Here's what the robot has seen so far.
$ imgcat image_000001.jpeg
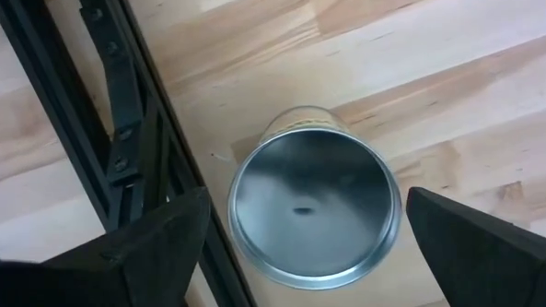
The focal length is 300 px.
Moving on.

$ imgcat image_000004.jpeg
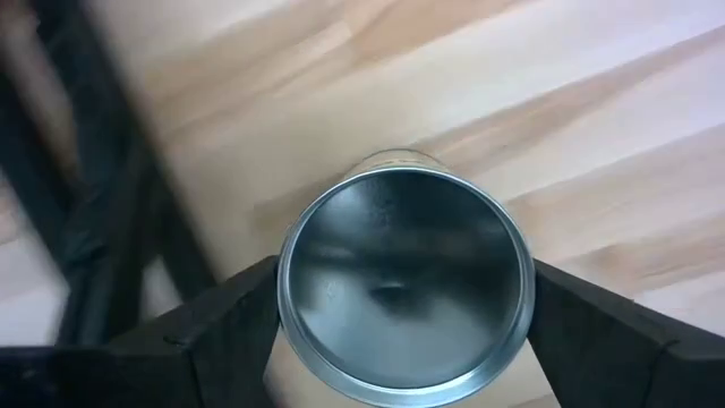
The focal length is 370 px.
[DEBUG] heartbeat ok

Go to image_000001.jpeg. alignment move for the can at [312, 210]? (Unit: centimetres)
Right by 0.2cm and down by 0.9cm.
